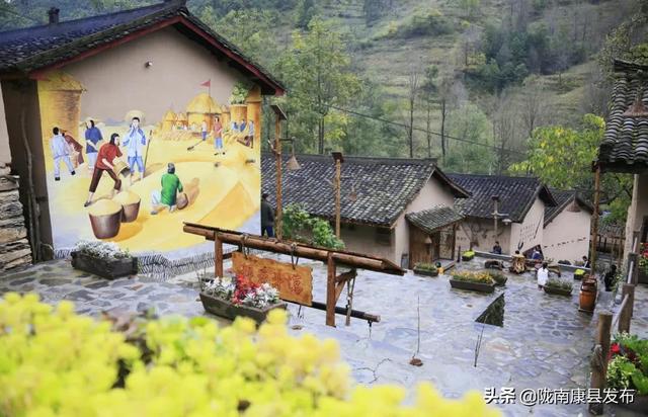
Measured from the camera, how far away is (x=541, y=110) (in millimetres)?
41812

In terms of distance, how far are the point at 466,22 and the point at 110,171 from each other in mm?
63386

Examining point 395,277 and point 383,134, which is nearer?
point 395,277

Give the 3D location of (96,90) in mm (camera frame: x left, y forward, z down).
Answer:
(4315, 9797, -2239)

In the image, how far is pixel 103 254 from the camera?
9086 millimetres

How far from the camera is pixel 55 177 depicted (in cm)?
939

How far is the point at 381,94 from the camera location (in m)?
46.1

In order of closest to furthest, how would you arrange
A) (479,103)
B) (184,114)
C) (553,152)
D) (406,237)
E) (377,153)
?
(184,114), (406,237), (553,152), (377,153), (479,103)

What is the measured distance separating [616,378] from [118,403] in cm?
606

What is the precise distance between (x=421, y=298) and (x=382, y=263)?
274 inches

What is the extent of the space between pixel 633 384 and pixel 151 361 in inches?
218

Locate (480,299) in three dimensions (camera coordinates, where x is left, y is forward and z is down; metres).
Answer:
(-4.07, 13.41, 2.36)

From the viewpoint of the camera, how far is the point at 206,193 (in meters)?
12.2

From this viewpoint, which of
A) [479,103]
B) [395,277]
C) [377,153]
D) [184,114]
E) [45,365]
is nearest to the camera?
[45,365]

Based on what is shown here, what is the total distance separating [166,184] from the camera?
1123 centimetres

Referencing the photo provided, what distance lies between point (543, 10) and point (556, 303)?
203 feet

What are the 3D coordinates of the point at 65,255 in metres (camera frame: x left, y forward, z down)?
(4.89, 9.76, 0.89)

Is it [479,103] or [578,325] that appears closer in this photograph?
[578,325]

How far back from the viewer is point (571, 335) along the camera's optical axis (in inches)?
438

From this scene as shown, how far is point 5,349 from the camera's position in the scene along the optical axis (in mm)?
1981

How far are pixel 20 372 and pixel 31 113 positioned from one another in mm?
8805

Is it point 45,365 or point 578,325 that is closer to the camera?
point 45,365

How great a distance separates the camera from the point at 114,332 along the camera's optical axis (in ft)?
8.05
